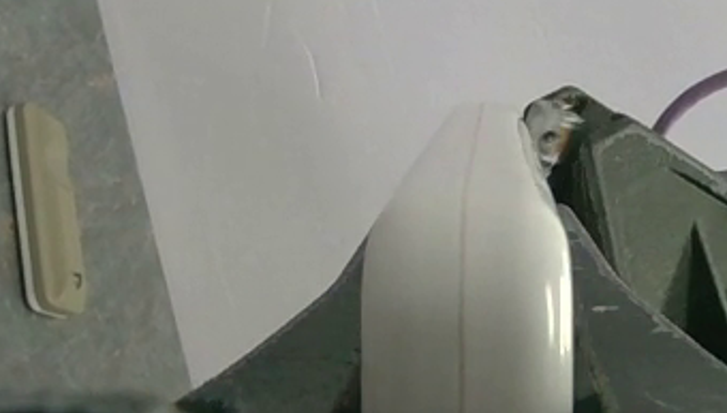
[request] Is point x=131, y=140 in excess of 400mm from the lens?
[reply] Yes.
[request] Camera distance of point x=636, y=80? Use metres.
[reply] 0.83m.
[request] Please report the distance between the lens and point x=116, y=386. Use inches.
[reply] 26in.
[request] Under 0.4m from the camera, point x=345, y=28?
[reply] No.
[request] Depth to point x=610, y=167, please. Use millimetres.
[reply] 165mm.
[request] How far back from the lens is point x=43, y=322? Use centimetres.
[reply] 59cm.
